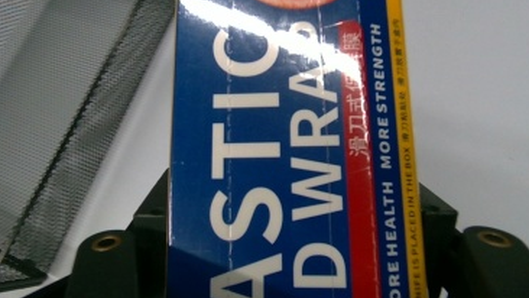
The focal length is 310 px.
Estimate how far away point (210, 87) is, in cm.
7.5
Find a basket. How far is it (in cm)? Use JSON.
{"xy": [41, 94], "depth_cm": 30.0}
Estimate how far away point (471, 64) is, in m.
0.244
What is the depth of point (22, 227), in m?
0.220
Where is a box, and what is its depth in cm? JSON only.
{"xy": [288, 165], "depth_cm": 7.0}
